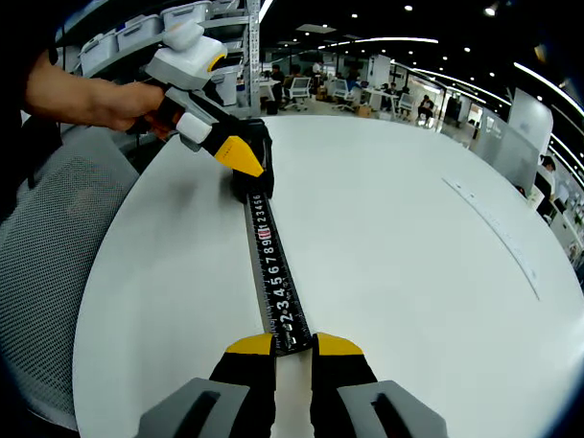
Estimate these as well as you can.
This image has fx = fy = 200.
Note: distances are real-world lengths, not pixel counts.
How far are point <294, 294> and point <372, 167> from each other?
The distance is about 10.2 inches.

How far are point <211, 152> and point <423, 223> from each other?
The distance is about 9.8 inches.

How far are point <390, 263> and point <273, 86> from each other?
The distance is about 180.5 inches.

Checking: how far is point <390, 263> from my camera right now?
That's 6.6 inches.

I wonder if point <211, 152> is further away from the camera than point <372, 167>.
no

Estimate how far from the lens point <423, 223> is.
8.1 inches or so.

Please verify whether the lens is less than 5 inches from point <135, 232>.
no

